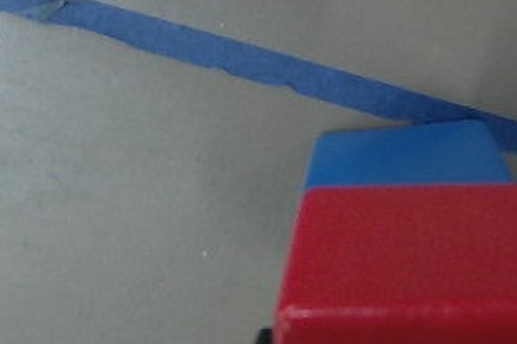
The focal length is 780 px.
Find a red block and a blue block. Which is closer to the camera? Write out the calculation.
Red block: pixel (442, 343), depth ≈ 11.6 cm
Blue block: pixel (457, 153), depth ≈ 19.4 cm
Compare the depths: 11.6 < 19.4
Answer: red block
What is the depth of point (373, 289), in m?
0.121
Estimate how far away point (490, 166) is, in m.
0.185
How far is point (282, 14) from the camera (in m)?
0.212
